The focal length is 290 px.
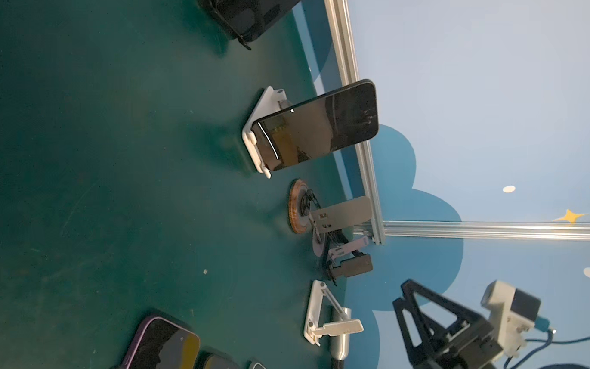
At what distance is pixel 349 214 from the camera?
0.470 metres

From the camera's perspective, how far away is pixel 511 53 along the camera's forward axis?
0.546 m

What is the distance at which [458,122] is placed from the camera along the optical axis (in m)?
0.663

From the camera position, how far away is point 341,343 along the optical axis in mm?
659

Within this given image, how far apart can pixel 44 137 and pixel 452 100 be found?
2.203ft

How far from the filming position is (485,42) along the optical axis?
53.9cm

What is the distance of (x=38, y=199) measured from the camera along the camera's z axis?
15.4 centimetres

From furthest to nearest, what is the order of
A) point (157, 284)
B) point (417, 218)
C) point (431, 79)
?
point (417, 218), point (431, 79), point (157, 284)

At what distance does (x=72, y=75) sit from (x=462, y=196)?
88.7 centimetres

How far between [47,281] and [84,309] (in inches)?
1.18

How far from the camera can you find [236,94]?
34.5 cm

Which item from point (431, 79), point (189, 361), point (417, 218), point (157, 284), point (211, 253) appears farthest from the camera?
point (417, 218)

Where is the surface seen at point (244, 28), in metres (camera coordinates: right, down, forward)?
(-0.057, -0.154, 0.321)

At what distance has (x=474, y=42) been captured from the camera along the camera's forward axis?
0.542 m

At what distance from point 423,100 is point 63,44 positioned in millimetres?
623

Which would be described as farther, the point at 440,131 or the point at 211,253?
the point at 440,131

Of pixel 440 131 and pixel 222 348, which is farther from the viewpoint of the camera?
pixel 440 131

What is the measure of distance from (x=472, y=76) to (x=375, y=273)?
56.8 centimetres

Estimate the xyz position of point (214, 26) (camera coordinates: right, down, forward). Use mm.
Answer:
(-87, -154, 312)

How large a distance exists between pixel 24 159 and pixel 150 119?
0.093 metres

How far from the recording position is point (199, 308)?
27.0 cm

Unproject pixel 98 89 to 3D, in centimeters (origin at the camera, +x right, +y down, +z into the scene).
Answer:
(-13.4, -5.9, 19.1)
